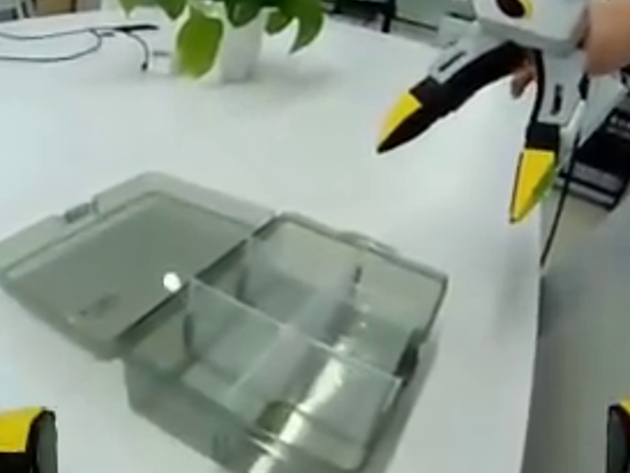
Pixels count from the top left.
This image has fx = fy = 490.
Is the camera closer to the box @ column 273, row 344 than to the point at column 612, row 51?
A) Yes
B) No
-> A) Yes
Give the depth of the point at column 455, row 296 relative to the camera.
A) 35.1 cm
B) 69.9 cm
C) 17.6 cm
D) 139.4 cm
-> A) 35.1 cm
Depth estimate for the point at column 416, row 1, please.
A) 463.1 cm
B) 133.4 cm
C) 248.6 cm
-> A) 463.1 cm
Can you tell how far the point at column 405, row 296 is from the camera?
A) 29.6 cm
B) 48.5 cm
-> A) 29.6 cm
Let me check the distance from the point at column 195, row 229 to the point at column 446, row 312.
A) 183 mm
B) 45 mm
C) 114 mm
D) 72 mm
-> A) 183 mm
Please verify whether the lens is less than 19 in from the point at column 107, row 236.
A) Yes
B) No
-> A) Yes
